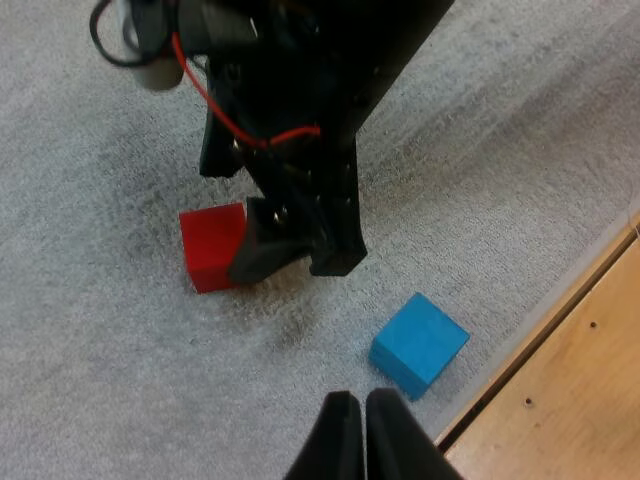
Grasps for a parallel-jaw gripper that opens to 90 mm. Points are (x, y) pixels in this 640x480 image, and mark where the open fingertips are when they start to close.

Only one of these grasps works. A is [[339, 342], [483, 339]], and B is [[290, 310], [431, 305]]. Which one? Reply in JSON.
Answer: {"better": "A", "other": "slips"}

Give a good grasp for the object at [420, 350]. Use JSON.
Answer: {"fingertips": [[375, 317], [455, 387]]}

